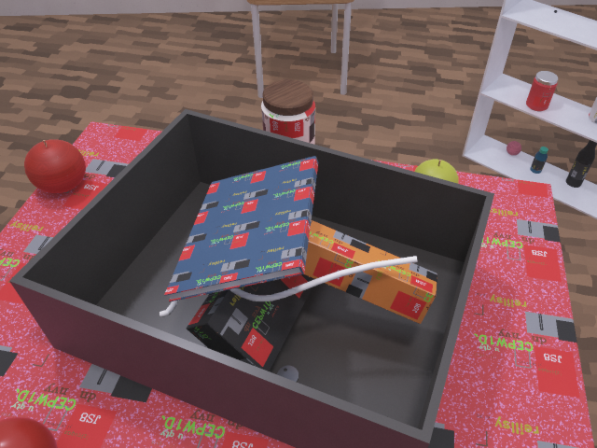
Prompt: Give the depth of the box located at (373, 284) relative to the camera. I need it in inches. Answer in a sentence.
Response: It's roughly 21.2 in from the lens.

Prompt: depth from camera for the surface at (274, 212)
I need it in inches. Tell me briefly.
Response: Close to 21.5 in.

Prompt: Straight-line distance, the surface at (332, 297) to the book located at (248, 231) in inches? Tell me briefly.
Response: About 6.2 in apart.

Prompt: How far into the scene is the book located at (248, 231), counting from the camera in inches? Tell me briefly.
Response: Maybe 21.1 in.

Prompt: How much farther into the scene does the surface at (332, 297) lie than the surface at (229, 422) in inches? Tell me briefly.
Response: About 3.8 in further away.

